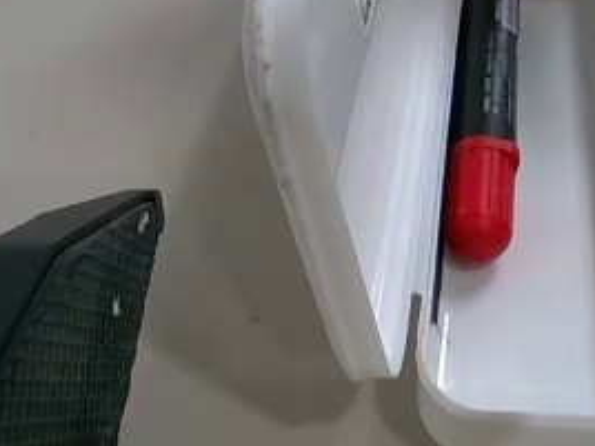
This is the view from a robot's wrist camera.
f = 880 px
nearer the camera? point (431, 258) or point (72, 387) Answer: Point (72, 387).
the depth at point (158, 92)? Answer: 0.279 m.
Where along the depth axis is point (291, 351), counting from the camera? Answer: 0.198 m.
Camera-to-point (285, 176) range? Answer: 0.128 m.
